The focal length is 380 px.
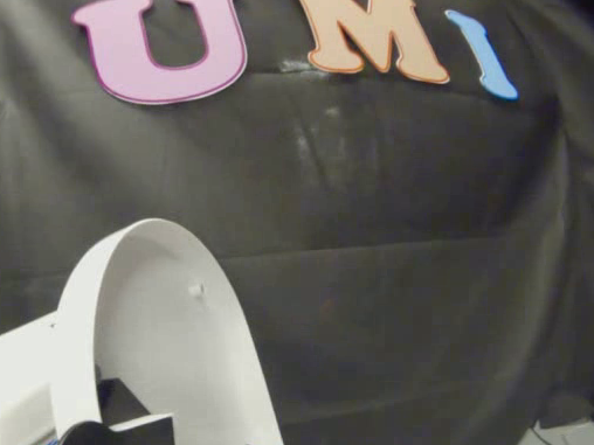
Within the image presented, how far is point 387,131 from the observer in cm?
71.9

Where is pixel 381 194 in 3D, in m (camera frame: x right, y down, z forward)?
(0.162, -0.066, 0.718)

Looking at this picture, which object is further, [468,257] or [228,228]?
[468,257]

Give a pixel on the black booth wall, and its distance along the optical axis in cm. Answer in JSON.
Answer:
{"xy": [396, 262], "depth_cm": 72.6}

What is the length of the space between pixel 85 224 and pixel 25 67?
382 mm

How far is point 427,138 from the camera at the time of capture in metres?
0.75

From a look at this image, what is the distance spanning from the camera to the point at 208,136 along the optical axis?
24.71 inches

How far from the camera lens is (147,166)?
0.60 meters

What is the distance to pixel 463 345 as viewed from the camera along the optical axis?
0.78 meters

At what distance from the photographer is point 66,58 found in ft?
1.82

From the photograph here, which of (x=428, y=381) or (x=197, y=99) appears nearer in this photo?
(x=197, y=99)

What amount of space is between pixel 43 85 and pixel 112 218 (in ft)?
1.06

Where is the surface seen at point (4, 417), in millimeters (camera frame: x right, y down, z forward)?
(-141, 108, 124)

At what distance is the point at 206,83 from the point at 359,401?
738 millimetres

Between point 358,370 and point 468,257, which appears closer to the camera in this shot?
point 358,370

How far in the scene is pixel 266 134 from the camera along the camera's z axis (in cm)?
65.5

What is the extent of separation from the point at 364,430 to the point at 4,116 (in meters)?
1.00

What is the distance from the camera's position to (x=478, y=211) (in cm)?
79.8

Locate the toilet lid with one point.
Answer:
(163,367)
